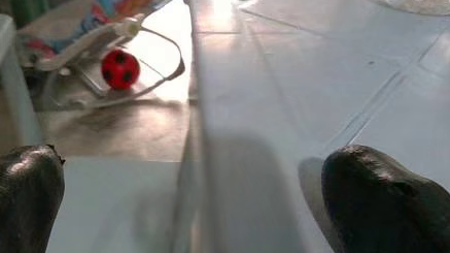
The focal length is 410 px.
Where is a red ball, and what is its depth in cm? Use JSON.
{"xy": [119, 67], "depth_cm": 132.7}
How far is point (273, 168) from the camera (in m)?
0.13
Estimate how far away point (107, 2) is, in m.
1.38
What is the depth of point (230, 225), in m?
0.11
